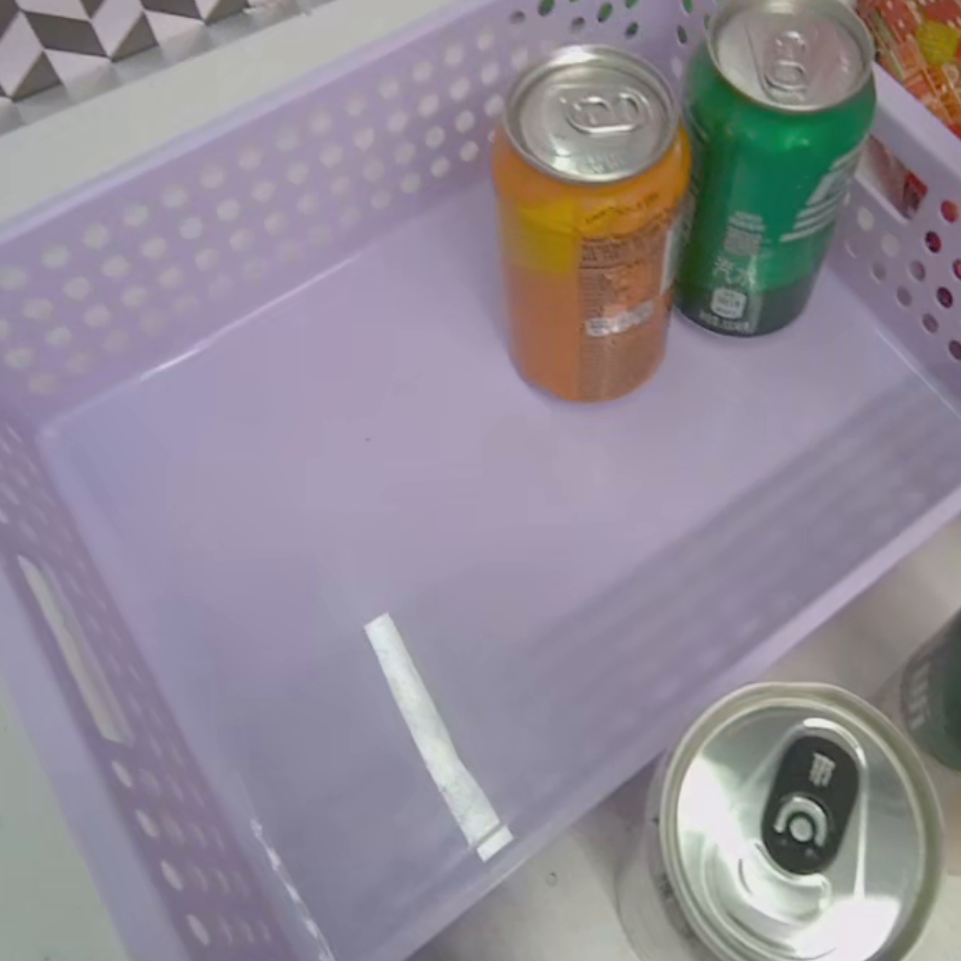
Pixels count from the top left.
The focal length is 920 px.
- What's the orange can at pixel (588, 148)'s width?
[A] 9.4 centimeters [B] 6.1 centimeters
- B
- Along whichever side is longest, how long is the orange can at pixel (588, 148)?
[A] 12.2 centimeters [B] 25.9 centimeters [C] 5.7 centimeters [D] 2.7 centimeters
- A
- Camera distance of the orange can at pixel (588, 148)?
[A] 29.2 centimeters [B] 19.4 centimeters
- A
